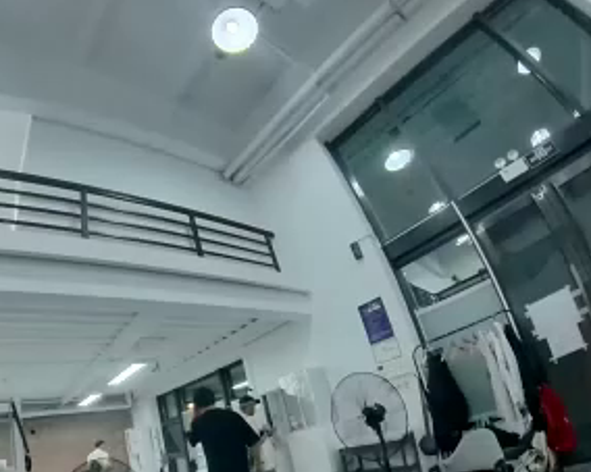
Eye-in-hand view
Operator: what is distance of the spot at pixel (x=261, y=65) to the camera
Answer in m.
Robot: About 5.064 meters.
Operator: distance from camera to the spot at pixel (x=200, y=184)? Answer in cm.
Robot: About 473.7 centimeters.
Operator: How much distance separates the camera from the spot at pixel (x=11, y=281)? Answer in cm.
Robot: About 164.7 centimeters.
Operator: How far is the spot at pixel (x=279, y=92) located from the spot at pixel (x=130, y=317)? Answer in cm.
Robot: About 432.3 centimeters.
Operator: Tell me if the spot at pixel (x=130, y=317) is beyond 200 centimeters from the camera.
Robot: Yes.
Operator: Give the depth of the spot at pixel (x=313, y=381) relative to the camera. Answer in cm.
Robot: About 370.1 centimeters.
